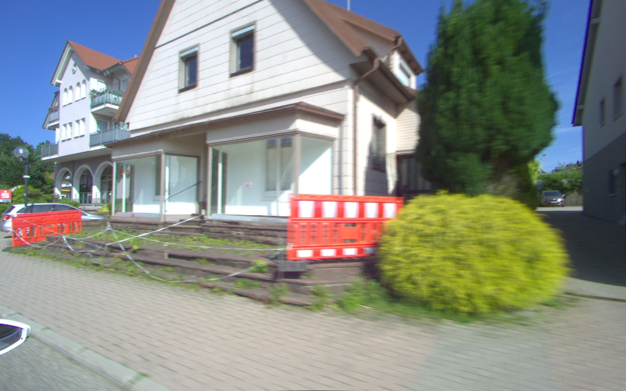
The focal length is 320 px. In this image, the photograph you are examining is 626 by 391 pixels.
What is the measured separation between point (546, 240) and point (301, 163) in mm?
5475

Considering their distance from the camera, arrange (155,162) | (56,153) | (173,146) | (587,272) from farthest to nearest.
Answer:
(56,153) → (155,162) → (173,146) → (587,272)

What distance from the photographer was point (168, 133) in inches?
362

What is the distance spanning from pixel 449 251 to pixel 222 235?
5684 mm

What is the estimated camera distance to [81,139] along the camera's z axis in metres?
25.3

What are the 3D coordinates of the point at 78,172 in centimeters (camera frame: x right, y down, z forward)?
(-2128, -253, 2901)

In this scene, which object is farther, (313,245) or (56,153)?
(56,153)

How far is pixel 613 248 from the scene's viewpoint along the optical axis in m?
8.19

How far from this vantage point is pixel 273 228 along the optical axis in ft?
23.7

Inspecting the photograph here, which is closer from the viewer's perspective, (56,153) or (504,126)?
(504,126)

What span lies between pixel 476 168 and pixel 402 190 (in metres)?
4.63

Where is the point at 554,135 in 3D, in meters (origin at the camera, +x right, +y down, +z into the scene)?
(4.35, -1.15, 5.78)

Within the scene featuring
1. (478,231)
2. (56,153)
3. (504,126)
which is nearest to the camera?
(478,231)

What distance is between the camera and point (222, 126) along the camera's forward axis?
328 inches

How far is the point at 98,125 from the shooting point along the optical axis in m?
24.9

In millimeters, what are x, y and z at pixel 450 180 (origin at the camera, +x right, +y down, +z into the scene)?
(2525, -383, 5893)

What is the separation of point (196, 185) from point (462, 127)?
796 cm

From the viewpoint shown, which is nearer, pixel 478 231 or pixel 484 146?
pixel 478 231

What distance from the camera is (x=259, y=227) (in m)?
7.38

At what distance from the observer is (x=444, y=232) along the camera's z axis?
409 cm

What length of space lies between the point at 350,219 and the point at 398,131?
233 inches

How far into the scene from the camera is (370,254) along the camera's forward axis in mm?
5404

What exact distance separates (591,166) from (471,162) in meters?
15.3
